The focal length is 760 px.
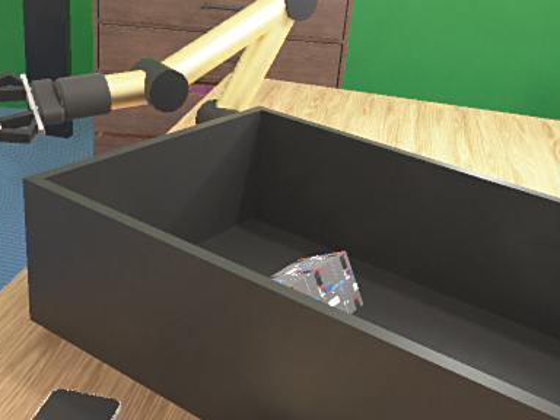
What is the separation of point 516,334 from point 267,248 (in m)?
0.346

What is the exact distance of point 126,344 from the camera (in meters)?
0.760

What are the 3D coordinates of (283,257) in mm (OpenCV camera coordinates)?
(5, 64, 1031)

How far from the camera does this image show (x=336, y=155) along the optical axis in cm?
101.5

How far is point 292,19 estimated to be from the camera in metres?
1.150

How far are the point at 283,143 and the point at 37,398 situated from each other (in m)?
0.488

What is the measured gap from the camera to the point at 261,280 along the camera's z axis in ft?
2.082

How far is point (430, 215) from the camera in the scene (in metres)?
0.957

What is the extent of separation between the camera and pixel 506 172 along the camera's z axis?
1424mm

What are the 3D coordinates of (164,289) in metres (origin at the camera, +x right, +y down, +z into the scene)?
(-0.106, 0.073, 0.701)

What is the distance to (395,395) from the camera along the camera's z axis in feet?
1.900

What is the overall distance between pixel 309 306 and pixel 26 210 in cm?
34.9

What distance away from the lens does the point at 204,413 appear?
71.9 centimetres

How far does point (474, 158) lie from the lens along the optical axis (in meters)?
1.482

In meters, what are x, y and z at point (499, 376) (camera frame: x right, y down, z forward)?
(0.239, 0.182, 0.826)

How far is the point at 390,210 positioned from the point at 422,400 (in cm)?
44.9
